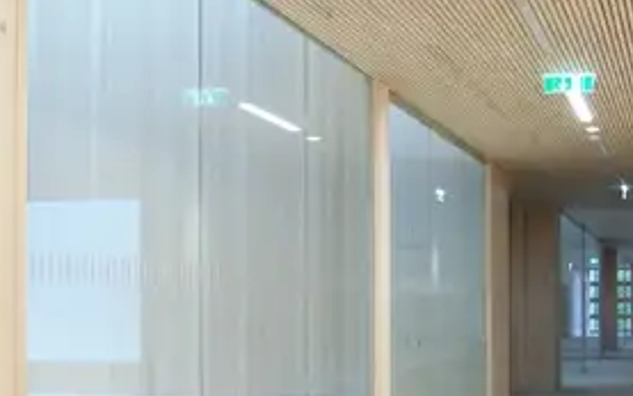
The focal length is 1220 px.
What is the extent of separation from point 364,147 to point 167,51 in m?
3.27

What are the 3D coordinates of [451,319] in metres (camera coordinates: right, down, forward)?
(1.25, 1.12, 11.24)

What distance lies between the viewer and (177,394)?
5.32 meters

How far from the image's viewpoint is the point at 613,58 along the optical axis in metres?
7.82

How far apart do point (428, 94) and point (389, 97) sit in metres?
0.39

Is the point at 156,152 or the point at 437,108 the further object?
the point at 437,108

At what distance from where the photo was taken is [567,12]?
6567 millimetres

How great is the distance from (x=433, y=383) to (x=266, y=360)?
14.2 feet

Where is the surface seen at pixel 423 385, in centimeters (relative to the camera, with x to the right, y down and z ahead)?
(89, 156, 1010)

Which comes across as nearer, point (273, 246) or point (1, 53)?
point (1, 53)

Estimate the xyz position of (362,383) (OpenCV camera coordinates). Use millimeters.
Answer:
(306, 1248, 8217)

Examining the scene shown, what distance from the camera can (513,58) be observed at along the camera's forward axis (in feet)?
25.6

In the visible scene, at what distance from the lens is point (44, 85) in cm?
440

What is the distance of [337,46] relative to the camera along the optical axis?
7.60 metres

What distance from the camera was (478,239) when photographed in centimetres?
1290

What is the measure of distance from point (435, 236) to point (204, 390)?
5.40 metres

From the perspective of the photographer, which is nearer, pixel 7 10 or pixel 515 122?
pixel 7 10

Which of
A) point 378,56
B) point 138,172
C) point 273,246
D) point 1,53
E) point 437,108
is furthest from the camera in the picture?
point 437,108

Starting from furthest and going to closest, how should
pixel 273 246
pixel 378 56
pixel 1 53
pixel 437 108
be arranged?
pixel 437 108 → pixel 378 56 → pixel 273 246 → pixel 1 53

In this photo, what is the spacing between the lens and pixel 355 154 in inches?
326

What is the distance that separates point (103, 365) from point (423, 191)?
19.9 feet

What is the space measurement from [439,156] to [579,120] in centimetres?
141

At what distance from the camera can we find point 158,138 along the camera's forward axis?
17.2 ft
